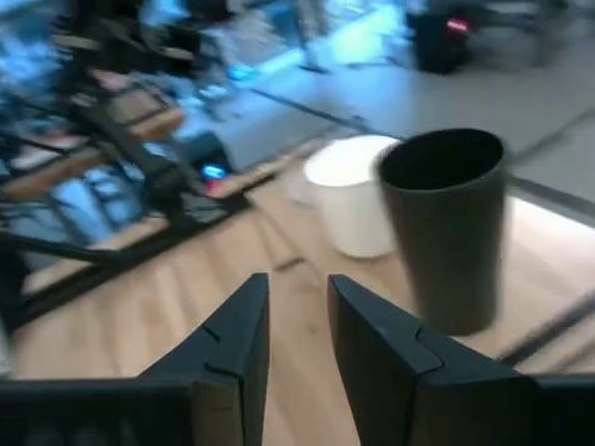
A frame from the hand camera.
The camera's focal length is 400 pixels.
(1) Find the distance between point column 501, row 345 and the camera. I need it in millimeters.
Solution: 279 mm
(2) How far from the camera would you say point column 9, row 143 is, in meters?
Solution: 2.004 m
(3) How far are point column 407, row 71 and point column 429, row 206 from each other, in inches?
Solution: 170.2 in
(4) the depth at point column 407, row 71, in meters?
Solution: 4.136 m
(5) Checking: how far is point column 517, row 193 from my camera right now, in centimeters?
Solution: 208.9 cm
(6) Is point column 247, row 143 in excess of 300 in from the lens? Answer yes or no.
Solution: no
